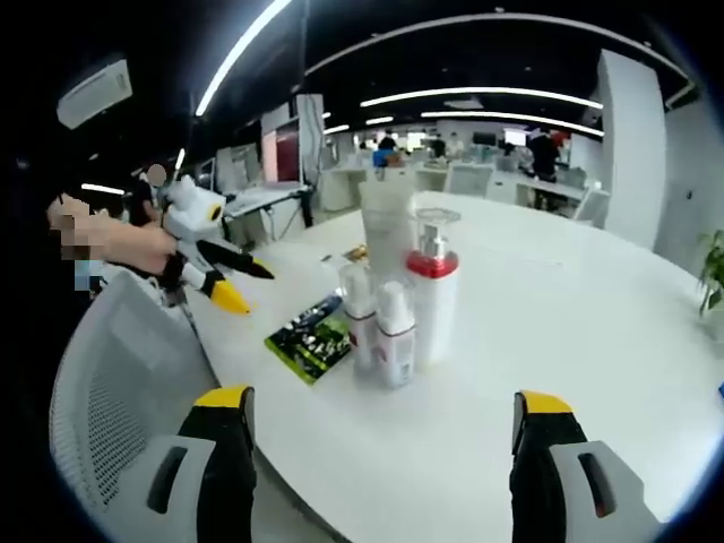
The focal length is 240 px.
| camera distance difference pixel (221, 352) vs pixel (456, 267) | 8 cm |
| camera distance difference pixel (454, 163) vs pixel (326, 362) | 132 cm |
| camera distance difference pixel (233, 268) vs pixel (404, 259) | 9 cm |
| lens-to-pixel (225, 353) distance | 28 cm |
